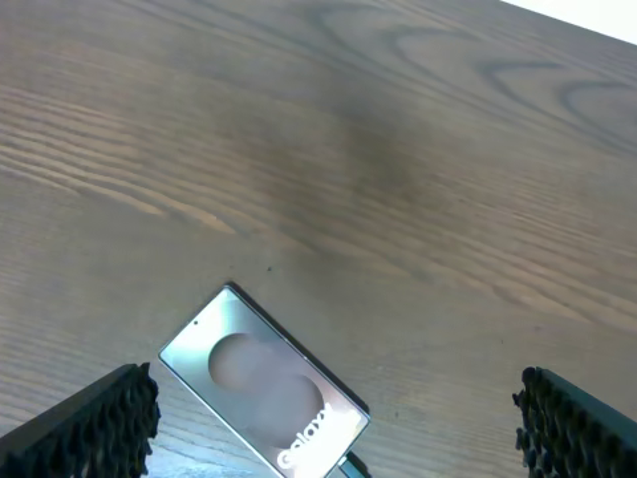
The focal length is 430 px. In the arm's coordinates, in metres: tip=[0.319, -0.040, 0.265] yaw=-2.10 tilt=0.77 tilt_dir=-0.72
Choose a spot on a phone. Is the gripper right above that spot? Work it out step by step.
Phone: at (262, 384)
Spot straight below the gripper: (285, 375)
Error right in the image ≈ -0.018 m
Error up in the image ≈ -0.006 m
Image right, in the arm's axes = (cos(yaw), sin(yaw)) = (cos(-2.10), sin(-2.10)) = (-0.505, -0.863)
Image up, in the arm's axes = (-sin(yaw), cos(yaw)) = (0.863, -0.505)
Move = error right · image right + error up · image up = -0.018 · (-0.505, -0.863) + (-0.006) · (0.863, -0.505) = (0.004, 0.019) m
Target = tip + move = (0.319, -0.040) + (0.004, 0.019) = (0.323, -0.021) m
Length of the move = √(0.004² + 0.019²) = 0.019 m
Lined up (within 0.02 m)? 0.019 < 0.02, so yes
